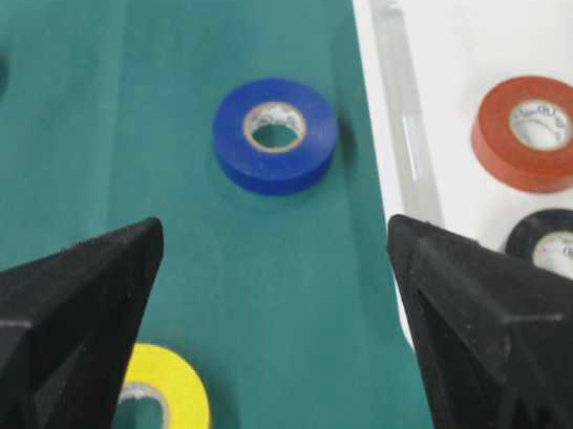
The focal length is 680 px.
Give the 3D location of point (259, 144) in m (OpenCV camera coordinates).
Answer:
(-0.016, -0.042, 0.405)

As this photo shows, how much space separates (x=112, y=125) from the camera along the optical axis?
41.0 centimetres

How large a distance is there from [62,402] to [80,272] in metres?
0.03

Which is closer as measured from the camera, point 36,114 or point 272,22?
point 36,114

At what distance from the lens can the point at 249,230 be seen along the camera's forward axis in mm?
379

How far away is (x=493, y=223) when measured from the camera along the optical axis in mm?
382

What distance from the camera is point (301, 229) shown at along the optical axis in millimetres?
380

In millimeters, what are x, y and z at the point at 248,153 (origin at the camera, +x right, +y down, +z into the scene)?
(-21, -34, 383)

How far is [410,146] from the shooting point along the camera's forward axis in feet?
1.33

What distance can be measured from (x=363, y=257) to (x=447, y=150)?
8.8 centimetres

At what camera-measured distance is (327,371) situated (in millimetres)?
342

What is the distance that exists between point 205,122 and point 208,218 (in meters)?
0.07

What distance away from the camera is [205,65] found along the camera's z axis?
434mm

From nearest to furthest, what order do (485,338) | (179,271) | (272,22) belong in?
(485,338), (179,271), (272,22)

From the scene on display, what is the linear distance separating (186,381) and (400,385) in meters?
0.10

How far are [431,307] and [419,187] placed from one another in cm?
26.8

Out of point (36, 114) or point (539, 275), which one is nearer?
point (539, 275)

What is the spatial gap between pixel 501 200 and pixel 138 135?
215mm

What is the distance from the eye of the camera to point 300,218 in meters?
0.38

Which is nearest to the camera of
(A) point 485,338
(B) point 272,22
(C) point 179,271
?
(A) point 485,338

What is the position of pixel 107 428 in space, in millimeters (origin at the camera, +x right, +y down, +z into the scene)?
(-33, 39, 126)

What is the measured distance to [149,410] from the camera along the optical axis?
328 mm

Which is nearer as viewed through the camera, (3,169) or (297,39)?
(3,169)
